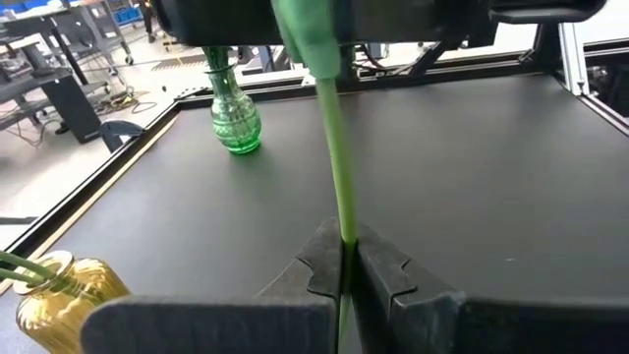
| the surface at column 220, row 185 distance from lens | 45.7 cm |
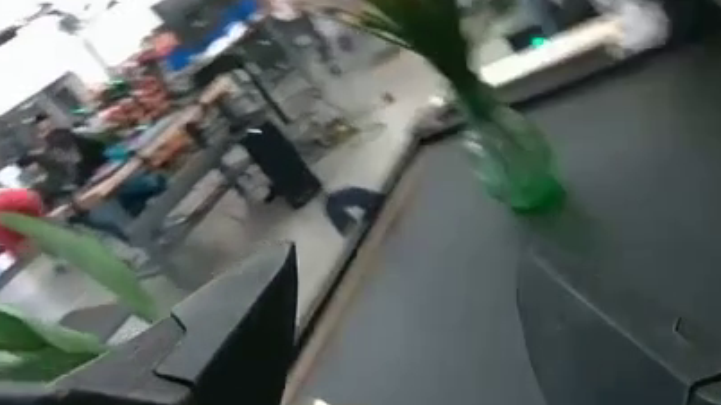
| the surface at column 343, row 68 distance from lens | 568.8 cm |
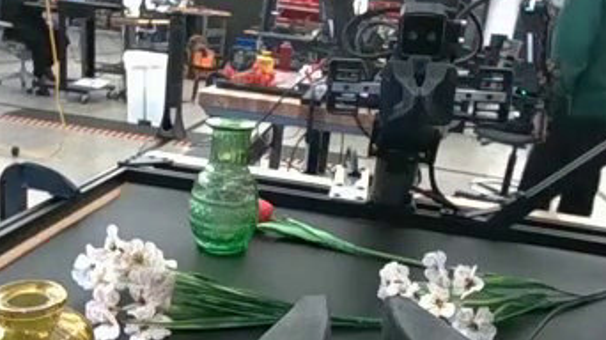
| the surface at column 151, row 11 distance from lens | 478.2 cm |
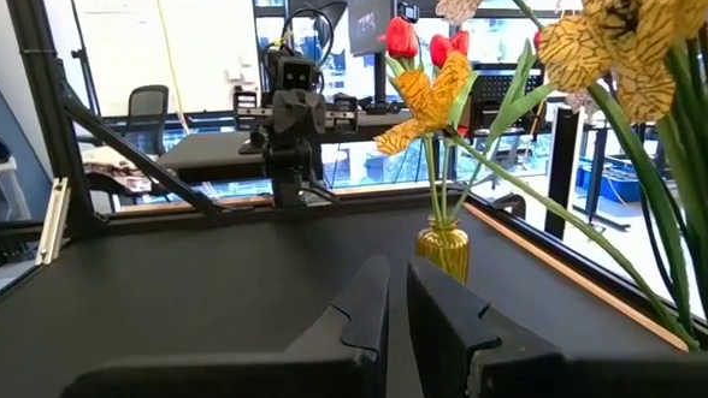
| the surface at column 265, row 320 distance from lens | 42.5 cm |
